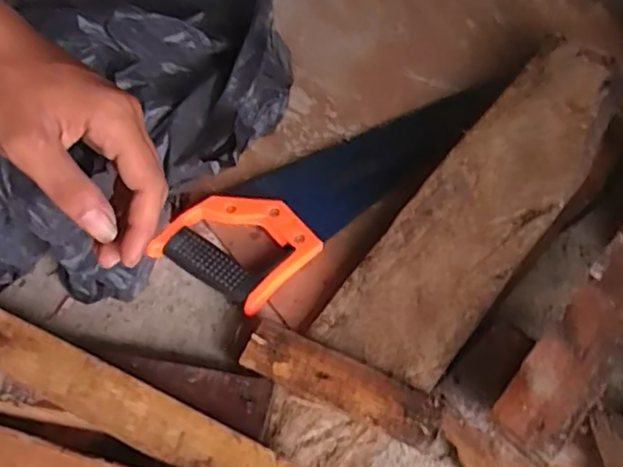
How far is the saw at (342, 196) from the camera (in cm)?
64.1
